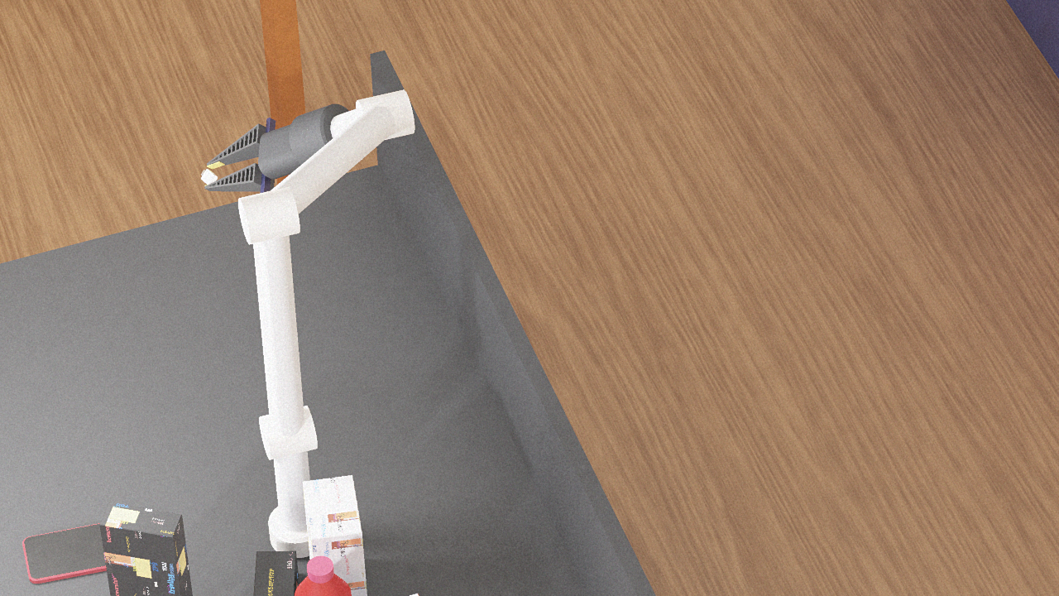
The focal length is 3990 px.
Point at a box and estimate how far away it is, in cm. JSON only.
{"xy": [336, 528], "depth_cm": 458.9}
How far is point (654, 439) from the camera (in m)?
5.690
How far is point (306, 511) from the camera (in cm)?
463.6
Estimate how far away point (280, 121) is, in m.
5.883
